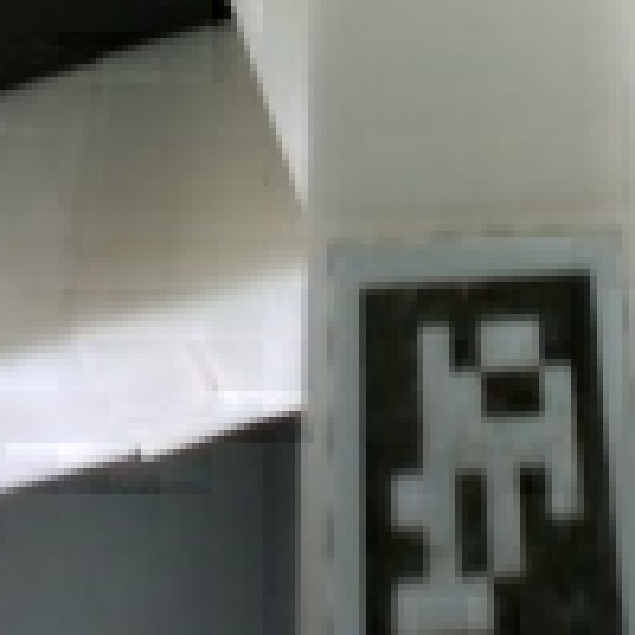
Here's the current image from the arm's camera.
distance from camera to the spot at (169, 150) = 15.6 cm
the spot at (182, 593) or the spot at (182, 118) in front = the spot at (182, 118)
the spot at (221, 41) z distance from camera = 16.0 cm
camera depth of the spot at (227, 150) = 15.3 cm
